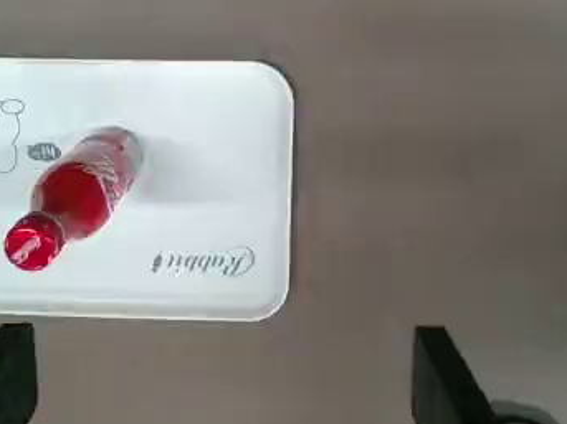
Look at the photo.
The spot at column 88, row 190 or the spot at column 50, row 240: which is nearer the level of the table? It's the spot at column 88, row 190.
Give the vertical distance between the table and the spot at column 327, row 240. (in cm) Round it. Its height is 0 centimetres.
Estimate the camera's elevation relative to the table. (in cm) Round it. The camera is at 51 centimetres.
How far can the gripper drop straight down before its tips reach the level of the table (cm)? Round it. I'd estimate 36 centimetres.
